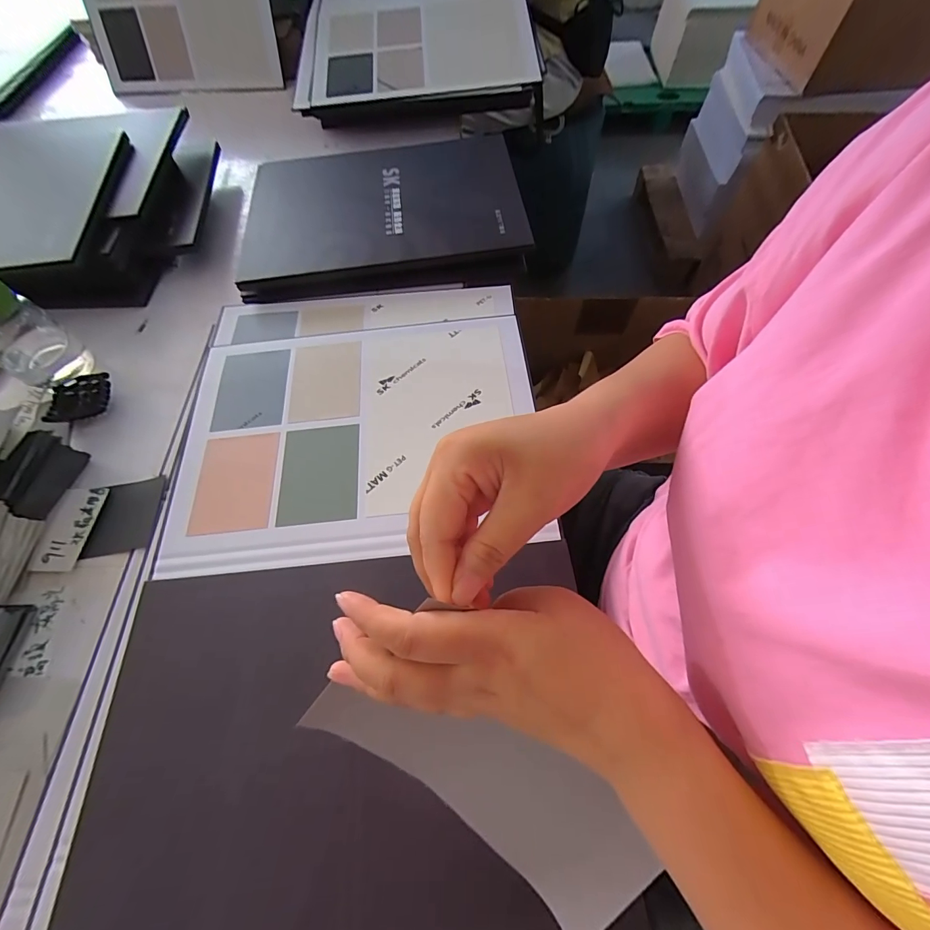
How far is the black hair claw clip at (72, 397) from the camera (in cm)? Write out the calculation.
Edge pixels: (43, 416), (110, 399)
Actual span ≈ 8.3 cm
Span in pixels = √((110 − 43)² + (416 − 399)²) = 69 px
Focal length ≈ 410 px
Depth = focal length × actual span / span in pixels = 410 × 8.3 / 69 = 49.3 cm
